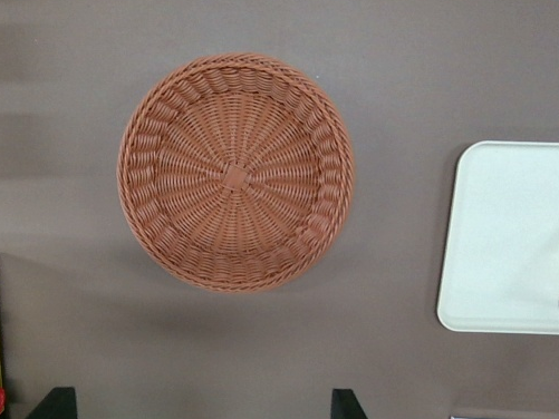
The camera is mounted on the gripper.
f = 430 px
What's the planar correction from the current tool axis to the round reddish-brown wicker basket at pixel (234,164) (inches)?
right 0.3, then up 4.1
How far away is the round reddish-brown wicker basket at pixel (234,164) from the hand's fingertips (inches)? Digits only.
17.5
